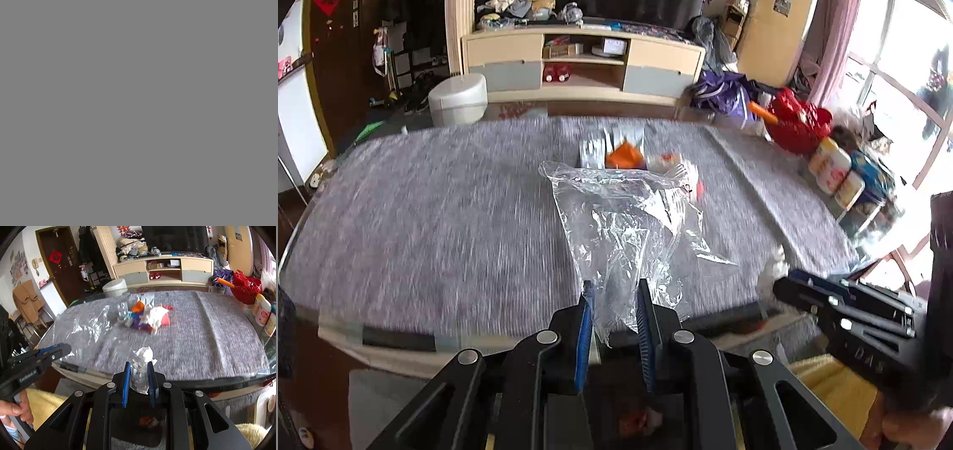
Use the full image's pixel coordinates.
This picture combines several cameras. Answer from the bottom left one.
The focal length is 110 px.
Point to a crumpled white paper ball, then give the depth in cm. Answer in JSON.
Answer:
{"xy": [142, 362], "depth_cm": 12.4}

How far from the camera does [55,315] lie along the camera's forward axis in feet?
4.524

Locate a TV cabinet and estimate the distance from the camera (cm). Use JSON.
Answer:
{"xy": [163, 269], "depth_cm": 126.4}

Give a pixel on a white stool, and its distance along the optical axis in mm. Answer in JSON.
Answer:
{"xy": [115, 287], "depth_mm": 1201}

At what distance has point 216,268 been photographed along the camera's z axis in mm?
969

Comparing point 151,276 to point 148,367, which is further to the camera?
point 151,276

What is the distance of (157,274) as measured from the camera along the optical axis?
1.419 meters

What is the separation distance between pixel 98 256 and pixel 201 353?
2.176m

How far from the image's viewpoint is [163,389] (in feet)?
0.235

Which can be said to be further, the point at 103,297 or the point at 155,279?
the point at 155,279

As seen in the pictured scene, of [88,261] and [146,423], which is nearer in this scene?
[146,423]

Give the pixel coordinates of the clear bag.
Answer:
(86, 327)

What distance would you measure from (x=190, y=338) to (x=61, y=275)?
2485 millimetres

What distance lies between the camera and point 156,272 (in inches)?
56.22

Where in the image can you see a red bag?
[245, 286]

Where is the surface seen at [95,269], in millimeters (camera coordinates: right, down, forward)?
(-861, -1410, 1692)

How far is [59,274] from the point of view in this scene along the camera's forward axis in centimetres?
140.5

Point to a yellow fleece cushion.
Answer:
[44,403]

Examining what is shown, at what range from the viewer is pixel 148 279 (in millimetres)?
1420

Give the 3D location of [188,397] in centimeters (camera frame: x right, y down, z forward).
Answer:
(3.7, 4.3, 6.4)

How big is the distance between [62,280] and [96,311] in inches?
79.33

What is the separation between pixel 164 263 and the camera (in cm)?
127.7

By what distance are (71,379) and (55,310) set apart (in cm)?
138.9
